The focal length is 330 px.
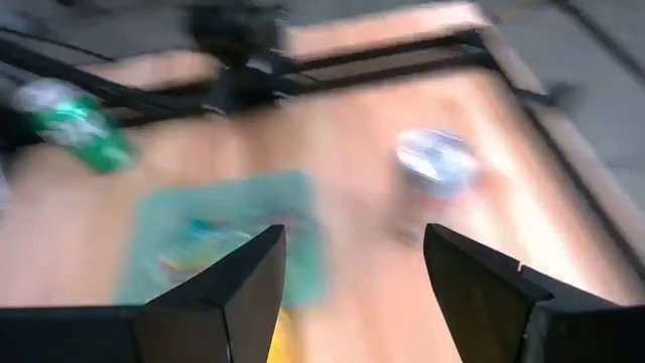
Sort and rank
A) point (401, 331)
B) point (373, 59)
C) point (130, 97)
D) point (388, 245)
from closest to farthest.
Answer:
point (401, 331) → point (388, 245) → point (130, 97) → point (373, 59)

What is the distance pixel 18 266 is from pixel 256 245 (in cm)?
48.1

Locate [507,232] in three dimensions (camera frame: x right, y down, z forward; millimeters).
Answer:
(193, 55, 351)

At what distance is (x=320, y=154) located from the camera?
44.1 centimetres

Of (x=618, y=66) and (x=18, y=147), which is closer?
(x=18, y=147)

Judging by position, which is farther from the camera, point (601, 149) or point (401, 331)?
point (601, 149)

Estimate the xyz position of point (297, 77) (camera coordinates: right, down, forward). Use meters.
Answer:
(-0.048, -0.162, 0.505)

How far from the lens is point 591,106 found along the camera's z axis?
1.55 m

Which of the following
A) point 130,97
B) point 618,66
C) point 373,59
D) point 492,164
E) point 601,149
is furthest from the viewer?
point 618,66

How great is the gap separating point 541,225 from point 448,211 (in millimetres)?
97

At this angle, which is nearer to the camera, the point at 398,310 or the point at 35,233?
the point at 398,310

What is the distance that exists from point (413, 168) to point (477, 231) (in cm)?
14.1

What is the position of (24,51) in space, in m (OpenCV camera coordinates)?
(-0.376, -0.160, 0.400)

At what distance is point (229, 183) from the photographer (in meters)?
0.35

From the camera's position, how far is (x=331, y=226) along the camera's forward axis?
37.9 centimetres

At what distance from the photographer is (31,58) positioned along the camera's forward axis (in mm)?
403

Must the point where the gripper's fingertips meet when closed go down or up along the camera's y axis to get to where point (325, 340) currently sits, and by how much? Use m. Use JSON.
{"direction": "down", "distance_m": 0.133}

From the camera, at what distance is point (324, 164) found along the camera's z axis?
0.43 metres

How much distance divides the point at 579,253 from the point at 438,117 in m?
0.23

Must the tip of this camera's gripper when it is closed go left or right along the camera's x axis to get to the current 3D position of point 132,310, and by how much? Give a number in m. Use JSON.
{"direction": "left", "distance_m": 0.032}

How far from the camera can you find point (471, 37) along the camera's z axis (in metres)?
0.51

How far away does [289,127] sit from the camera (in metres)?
0.47

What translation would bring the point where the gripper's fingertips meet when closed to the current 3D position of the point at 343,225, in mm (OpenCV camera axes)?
(6, 32, 269)

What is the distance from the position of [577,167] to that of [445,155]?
0.725ft

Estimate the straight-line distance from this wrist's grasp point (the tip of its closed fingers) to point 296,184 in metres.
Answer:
0.24

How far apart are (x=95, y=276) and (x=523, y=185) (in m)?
0.51

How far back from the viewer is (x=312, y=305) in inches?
13.05
